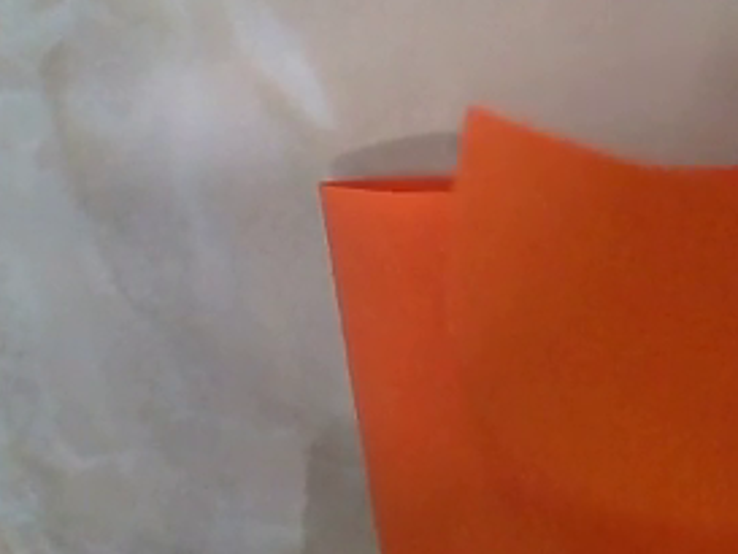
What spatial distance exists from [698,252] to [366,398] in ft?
0.151

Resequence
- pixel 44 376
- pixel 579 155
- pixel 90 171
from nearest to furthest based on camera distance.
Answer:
1. pixel 579 155
2. pixel 90 171
3. pixel 44 376

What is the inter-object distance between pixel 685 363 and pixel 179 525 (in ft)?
0.302

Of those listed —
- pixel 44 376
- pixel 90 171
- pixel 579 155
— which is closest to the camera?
pixel 579 155

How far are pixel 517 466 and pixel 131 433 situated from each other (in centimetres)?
7.6

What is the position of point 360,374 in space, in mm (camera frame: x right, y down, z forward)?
(0, 10, 111)

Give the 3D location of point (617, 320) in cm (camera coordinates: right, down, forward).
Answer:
(2.0, 0.3, 8.3)

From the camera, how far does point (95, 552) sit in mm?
174

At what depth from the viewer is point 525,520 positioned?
9.7 centimetres

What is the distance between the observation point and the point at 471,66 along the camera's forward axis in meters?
0.092

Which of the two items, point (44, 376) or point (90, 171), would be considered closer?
point (90, 171)

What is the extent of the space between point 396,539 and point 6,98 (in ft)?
0.284

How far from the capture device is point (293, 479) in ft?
0.421

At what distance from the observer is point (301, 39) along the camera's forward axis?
0.108m

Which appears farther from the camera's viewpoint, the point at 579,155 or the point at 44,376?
the point at 44,376

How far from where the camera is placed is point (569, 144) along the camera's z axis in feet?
0.267

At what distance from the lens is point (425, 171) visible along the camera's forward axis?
0.100 meters

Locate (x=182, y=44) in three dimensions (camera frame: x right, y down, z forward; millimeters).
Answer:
(-20, -26, 123)

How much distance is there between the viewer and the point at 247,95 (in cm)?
11.7

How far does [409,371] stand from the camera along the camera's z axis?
0.105 metres

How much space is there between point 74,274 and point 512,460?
0.082m
